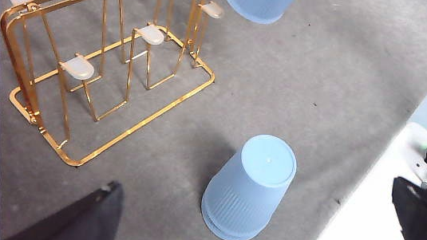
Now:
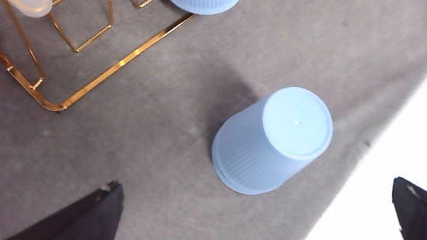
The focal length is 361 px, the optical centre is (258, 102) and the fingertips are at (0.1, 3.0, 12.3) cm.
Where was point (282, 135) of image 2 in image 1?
[257, 170]
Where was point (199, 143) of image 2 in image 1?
[191, 196]
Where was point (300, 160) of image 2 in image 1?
[274, 188]
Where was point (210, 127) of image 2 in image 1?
[200, 183]
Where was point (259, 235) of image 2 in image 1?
out of view
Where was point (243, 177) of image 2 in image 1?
[227, 218]
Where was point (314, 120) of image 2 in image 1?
[281, 158]
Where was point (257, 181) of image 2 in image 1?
[239, 220]
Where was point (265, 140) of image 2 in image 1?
[244, 175]
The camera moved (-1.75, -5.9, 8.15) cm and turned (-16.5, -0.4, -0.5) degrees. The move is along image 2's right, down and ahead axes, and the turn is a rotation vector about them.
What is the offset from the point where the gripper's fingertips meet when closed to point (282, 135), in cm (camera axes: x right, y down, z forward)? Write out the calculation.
In image 1: (257, 170)
Lens distortion: small
Corrected for the turn = (257, 170) rotated by (16.5, 0.4, 0.5) degrees = (259, 65)
Parallax in y = 65 - 135 = -70 px
Pixels from centre = 65 - 102 = -37 px
Depth = (focal length * move down - pixels from centre * move ahead) / parallax = (361 * (-5.9) - (-37) * 8.15) / (-70) = (-2129.9 - (-301.55)) / (-70) = -1828.35 / (-70) = 26.1 cm
Right of the camera = (x - centre x) * depth / focal length = (282 - 258) * 26.1 / 361 = 1.7 cm
Down from the camera = (y - centre y) * depth / focal length = (135 - 102) * 26.1 / 361 = 2.4 cm
From the fingertips = (right, down, depth) - fingertips = (1.7, 2.4, 26.1) - (0.1, 3.0, 12.3) = (1.6, -0.6, 13.8) cm
Between the fingers? no
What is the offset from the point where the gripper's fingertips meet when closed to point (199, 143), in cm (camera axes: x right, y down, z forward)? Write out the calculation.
In image 1: (191, 196)
Lens distortion: small
Corrected for the turn = (191, 196) rotated by (16.5, 0.4, 0.5) degrees = (195, 89)
Parallax in y = 89 - 143 = -54 px
Pixels from centre = 89 - 102 = -13 px
Depth = (focal length * move down - pixels from centre * move ahead) / parallax = (361 * (-5.9) - (-13) * 8.15) / (-54) = (-2129.9 - (-105.95)) / (-54) = -2023.95 / (-54) = 37.5 cm
Right of the camera = (x - centre x) * depth / focal length = (199 - 258) * 37.5 / 361 = -6.1 cm
Down from the camera = (y - centre y) * depth / focal length = (143 - 102) * 37.5 / 361 = 4.3 cm
From the fingertips = (right, down, depth) - fingertips = (-6.1, 4.3, 37.5) - (0.1, 3.0, 12.3) = (-6.2, 1.3, 25.2) cm
Between the fingers? no
